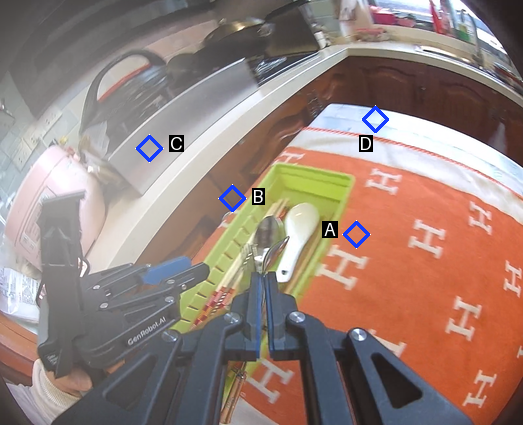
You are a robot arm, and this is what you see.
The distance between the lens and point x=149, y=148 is 27.2 cm.
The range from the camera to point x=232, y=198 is 40.9 cm.
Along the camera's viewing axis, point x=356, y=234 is 22.7 cm out.
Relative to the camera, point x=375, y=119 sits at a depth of 34.6 cm.
